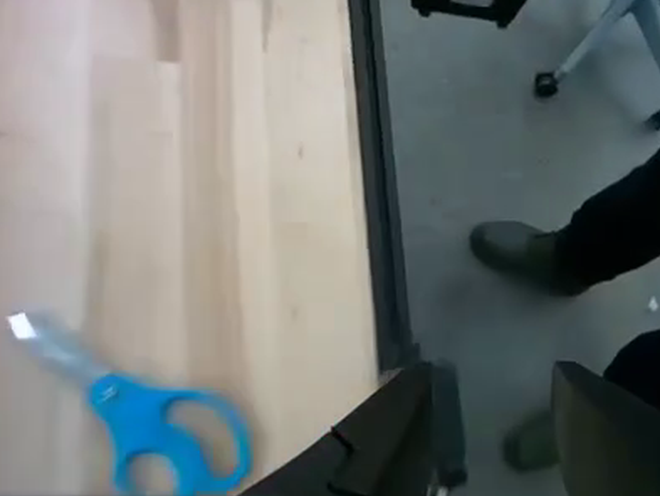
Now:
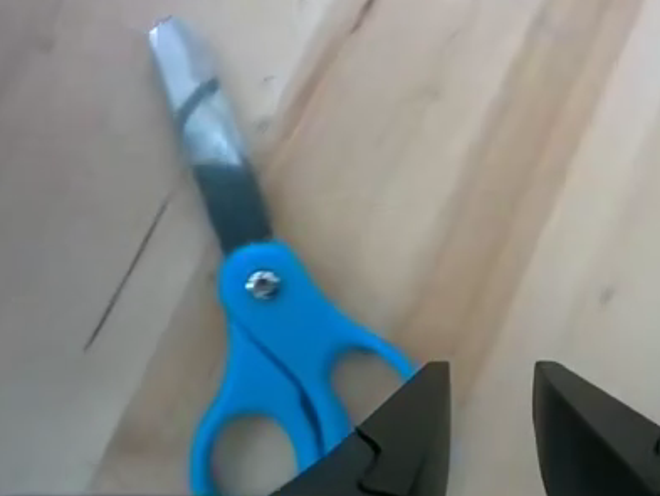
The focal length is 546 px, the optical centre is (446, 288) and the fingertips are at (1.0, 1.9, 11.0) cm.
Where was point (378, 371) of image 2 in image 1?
[189, 405]
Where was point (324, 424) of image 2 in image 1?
[174, 440]
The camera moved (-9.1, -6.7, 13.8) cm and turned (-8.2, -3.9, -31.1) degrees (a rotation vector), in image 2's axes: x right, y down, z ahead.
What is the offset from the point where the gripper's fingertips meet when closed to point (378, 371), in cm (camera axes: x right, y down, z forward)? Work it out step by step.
Match in image 1: (189, 405)
Lens distortion: small
Without the rotation = (189, 405) rotated by (8.2, 3.9, 31.1) degrees = (230, 193)
Shift in y = 193 - 371 = -178 px
Pixels from centre = 193 - 288 = -95 px
Depth = (focal length * move down - pixels from centre * move ahead) / shift = (546 * (-6.7) - (-95) * 13.8) / (-178) = (-3658.2 - (-1311)) / (-178) = -2347.2 / (-178) = 13.2 cm
Right of the camera = (x - centre x) * depth / focal length = (378 - 446) * 13.2 / 546 = -1.6 cm
Down from the camera = (y - centre y) * depth / focal length = (371 - 288) * 13.2 / 546 = 2.0 cm
From the fingertips = (right, down, depth) - fingertips = (-1.6, 2.0, 13.2) - (1.0, 1.9, 11.0) = (-2.6, 0.1, 2.2) cm
Between the fingers? no
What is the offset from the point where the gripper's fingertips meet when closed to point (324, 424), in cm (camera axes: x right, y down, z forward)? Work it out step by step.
Match in image 1: (174, 440)
Lens distortion: small
Without the rotation = (174, 440) rotated by (8.2, 3.9, 31.1) degrees = (203, 214)
Shift in y = 214 - 424 = -210 px
Pixels from centre = 214 - 288 = -74 px
Depth = (focal length * move down - pixels from centre * move ahead) / shift = (546 * (-6.7) - (-74) * 13.8) / (-210) = (-3658.2 - (-1021.2)) / (-210) = -2637 / (-210) = 12.6 cm
Right of the camera = (x - centre x) * depth / focal length = (324 - 446) * 12.6 / 546 = -2.8 cm
Down from the camera = (y - centre y) * depth / focal length = (424 - 288) * 12.6 / 546 = 3.1 cm
From the fingertips = (right, down, depth) - fingertips = (-2.8, 3.1, 12.6) - (1.0, 1.9, 11.0) = (-3.8, 1.2, 1.6) cm
Between the fingers? maybe
